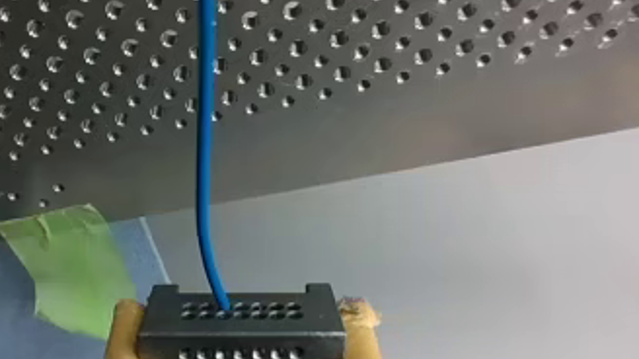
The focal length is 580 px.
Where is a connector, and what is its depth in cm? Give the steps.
Pixel: (240, 328)
Edge pixels: (137, 337), (343, 334)
Size in the image = √((343 - 137)² + (337 - 334)²) = 206 px
Real size ≈ 4.0 cm
Distance from the camera = focal length × real size / size in the image = 580 × 4.0 / 206 = 11.3 cm
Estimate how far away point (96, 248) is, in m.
0.40
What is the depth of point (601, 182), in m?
0.39
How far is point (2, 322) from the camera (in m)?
0.49
